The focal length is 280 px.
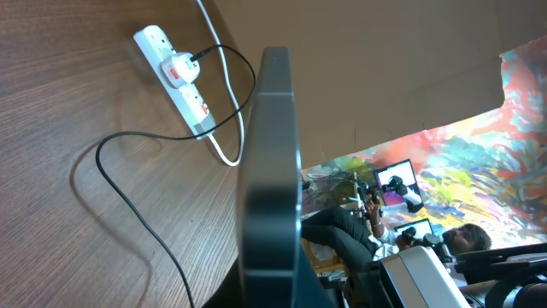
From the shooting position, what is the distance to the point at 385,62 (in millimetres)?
792

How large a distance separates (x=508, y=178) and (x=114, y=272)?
3.124 m

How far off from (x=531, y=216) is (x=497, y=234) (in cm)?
32.6

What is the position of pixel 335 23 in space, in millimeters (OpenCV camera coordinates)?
(169, -362, 760)

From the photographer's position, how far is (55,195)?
275mm

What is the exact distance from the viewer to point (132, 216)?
1.140 ft

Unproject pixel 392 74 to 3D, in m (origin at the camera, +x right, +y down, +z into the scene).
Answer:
(0.345, -0.236, 0.803)

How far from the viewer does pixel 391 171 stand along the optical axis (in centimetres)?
244.5

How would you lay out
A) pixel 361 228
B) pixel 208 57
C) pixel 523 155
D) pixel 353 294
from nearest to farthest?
pixel 353 294 → pixel 208 57 → pixel 361 228 → pixel 523 155

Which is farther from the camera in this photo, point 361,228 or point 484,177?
point 484,177

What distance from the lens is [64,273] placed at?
0.262 m

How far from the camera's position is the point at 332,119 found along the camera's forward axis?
90.5 cm

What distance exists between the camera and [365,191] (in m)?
2.372

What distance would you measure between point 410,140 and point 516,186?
3.498 ft

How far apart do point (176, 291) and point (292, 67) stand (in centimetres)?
67.5

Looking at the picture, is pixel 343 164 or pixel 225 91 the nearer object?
pixel 225 91

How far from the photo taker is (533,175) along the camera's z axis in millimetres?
2400

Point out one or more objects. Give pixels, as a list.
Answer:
- thin black charger cable (133, 208)
